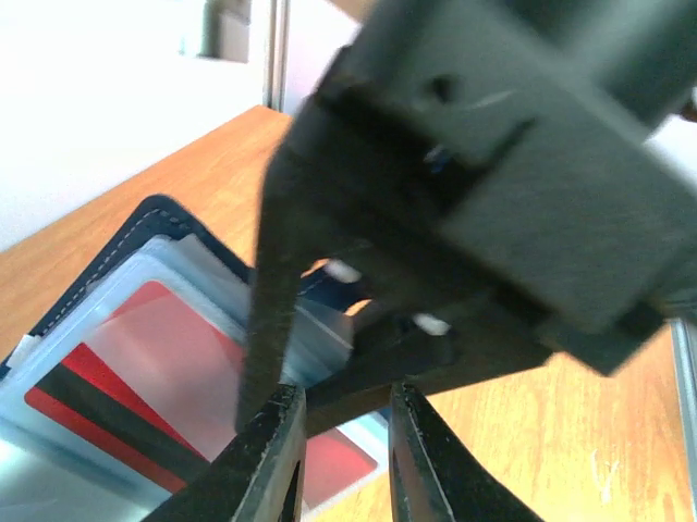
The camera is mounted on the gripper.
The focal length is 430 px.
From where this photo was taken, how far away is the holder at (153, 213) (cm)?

approximately 10.3 centimetres

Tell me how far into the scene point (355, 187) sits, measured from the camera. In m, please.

approximately 0.068 metres

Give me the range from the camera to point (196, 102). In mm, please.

approximately 629 millimetres

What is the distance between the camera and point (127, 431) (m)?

approximately 0.117 metres

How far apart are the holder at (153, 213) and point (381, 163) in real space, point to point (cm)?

approximately 6.3 centimetres

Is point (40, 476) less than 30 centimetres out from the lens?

yes

